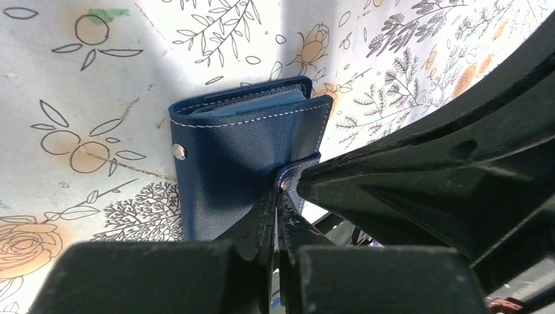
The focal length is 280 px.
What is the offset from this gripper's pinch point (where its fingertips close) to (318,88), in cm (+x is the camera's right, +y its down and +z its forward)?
(2.4, -5.7, 0.3)

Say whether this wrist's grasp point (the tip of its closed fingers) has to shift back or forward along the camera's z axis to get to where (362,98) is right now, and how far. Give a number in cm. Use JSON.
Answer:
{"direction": "forward", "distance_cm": 3.7}

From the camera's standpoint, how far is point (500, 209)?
9.4 cm

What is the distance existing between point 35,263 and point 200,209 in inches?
2.46

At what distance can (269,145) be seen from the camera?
127 millimetres

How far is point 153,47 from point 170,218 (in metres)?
0.080

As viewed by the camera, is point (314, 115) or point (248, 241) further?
point (314, 115)

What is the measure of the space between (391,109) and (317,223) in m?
0.118

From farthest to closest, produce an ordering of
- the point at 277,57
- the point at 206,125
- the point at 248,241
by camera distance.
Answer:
1. the point at 277,57
2. the point at 206,125
3. the point at 248,241

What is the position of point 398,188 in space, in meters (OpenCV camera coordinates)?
(0.049, 0.012, 0.115)

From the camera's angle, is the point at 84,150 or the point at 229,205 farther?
the point at 229,205

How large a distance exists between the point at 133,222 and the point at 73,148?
4.4 cm

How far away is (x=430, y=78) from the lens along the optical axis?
0.235 meters

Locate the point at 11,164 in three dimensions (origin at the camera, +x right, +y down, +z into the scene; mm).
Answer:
(-80, 1, 83)

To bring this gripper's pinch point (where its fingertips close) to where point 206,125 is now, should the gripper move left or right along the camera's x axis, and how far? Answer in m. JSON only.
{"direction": "left", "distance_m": 0.024}

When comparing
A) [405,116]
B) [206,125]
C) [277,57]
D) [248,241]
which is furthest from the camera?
[405,116]

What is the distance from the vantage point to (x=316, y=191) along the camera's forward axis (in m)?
0.138

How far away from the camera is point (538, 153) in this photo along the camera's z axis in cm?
7.8

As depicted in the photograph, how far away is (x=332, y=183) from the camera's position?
0.426ft

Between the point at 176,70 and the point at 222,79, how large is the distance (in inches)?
0.77

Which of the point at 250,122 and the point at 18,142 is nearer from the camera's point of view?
the point at 18,142

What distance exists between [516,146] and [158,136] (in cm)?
11.6

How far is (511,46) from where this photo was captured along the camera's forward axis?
0.327 m

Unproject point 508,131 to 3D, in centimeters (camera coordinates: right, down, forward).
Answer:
(6.4, -0.8, 7.7)

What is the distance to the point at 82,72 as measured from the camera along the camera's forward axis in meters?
0.082

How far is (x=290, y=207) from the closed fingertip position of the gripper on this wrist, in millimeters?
36

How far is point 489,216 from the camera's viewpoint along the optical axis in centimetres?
9.9
